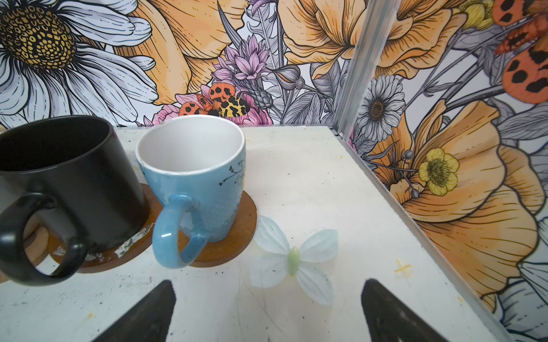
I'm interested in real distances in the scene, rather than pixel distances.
- How far is the point at (165, 207) from the point at (491, 183)? Answer in a sentence.
- They're about 35.1 cm apart.
- i need the depth for the point at (308, 81)
Tell me briefly.
- Maybe 42.6 cm.
- Which is the more faraway one, the point at (302, 282) or the point at (165, 207)? Answer in a sentence.
- The point at (302, 282) lies farther out.
- From this vantage point, how far off is the point at (491, 183)? Answer in a sentence.
- That's 23.0 cm.
- distance from camera to the point at (142, 227)? Tell me briefly.
- 21.5 cm, roughly.
- Work out whether the point at (55, 47) or the point at (212, 130) is the more distant one. Tell me briefly.
- The point at (55, 47), I'd say.
